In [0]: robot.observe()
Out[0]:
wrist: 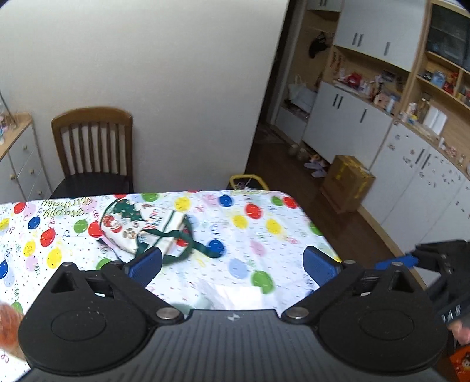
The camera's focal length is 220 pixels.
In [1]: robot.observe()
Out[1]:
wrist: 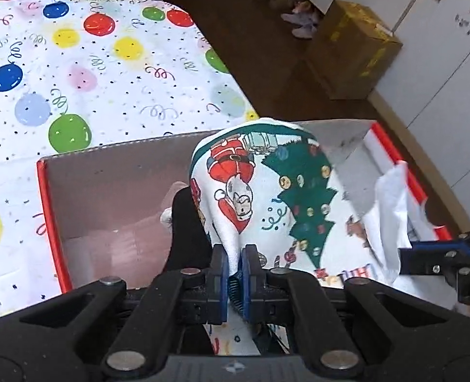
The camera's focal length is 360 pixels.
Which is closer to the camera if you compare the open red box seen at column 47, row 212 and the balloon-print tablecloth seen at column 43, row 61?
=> open red box
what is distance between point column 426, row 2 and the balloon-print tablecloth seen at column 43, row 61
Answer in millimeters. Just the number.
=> 1824
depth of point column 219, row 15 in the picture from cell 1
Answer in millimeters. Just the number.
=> 1997
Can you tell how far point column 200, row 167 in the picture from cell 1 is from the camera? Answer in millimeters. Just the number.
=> 172
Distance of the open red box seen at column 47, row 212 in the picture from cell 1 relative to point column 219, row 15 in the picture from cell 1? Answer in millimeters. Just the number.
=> 2108
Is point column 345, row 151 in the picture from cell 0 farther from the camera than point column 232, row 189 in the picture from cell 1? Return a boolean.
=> true
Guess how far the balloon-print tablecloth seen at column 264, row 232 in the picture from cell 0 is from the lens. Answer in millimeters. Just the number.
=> 508
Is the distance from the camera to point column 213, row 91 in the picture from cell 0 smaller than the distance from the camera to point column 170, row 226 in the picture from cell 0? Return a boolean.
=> false
